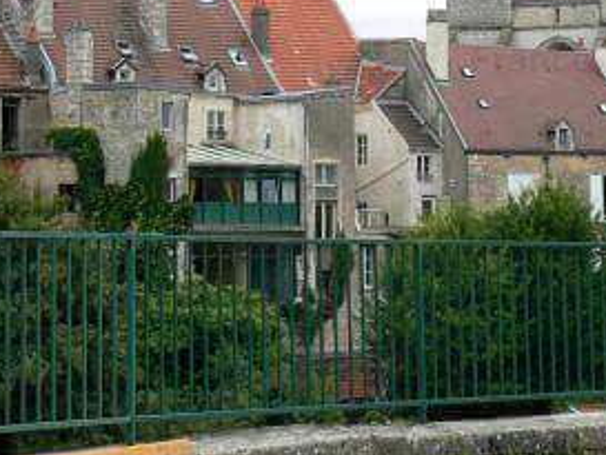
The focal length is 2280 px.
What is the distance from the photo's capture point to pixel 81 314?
12.1m

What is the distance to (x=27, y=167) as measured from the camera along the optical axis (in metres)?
73.8

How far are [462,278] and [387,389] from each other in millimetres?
855

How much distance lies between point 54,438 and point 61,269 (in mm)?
12244

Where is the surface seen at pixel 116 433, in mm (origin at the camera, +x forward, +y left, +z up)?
(24170, 1964, -2175)

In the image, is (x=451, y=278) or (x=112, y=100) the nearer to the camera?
(x=451, y=278)

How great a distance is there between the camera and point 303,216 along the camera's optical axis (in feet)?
254

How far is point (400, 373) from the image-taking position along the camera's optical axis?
13763mm

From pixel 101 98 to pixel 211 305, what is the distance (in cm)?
6249

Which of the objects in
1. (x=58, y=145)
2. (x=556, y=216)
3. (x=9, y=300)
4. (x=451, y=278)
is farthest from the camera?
(x=58, y=145)

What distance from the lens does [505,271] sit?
14089 mm

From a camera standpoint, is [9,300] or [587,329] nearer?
[9,300]

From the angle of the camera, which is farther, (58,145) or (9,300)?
(58,145)

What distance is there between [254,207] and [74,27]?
8.64 metres

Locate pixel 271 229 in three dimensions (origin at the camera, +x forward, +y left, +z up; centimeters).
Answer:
(7711, 105, -7)

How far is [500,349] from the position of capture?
46.6 feet

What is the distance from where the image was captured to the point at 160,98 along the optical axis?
74.7 m

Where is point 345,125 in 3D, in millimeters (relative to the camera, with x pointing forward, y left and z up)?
(79430, -1467, 3552)

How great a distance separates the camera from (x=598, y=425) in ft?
45.6

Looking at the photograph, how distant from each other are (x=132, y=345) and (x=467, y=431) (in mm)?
2307

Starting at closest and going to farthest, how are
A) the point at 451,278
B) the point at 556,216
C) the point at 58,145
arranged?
the point at 451,278 < the point at 556,216 < the point at 58,145

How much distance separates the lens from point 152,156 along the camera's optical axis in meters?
72.3

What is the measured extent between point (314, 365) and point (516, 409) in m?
3.86
